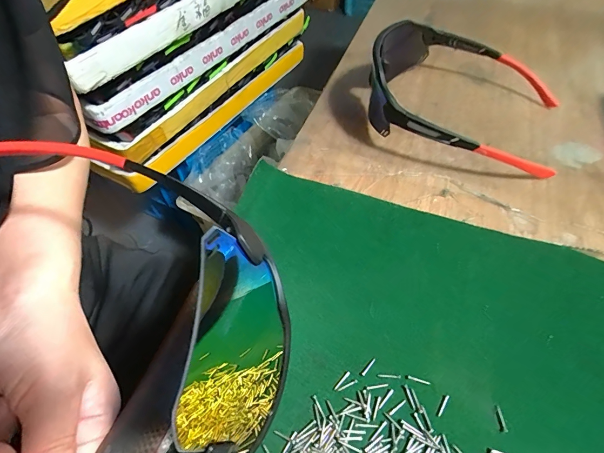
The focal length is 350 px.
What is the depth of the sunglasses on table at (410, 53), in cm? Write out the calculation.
Endpoints: (372, 54), (558, 104)
Actual size ≈ 17.8 cm
Size in the image = √((558 - 372)² + (104 - 54)²) = 193 px
Depth = focal length · actual size / size in the image = 350 · 17.8 / 193 = 32.3 cm
